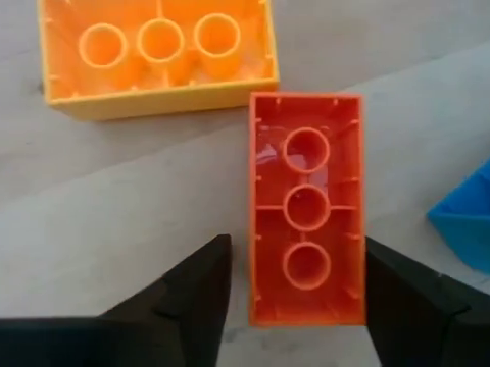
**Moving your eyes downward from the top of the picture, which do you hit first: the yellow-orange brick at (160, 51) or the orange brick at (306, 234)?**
the yellow-orange brick

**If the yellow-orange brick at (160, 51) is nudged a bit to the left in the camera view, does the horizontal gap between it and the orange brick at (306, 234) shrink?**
no

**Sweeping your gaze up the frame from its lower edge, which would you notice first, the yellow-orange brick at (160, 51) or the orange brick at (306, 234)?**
the orange brick

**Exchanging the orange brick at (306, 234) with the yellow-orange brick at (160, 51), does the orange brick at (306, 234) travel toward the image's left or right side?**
left

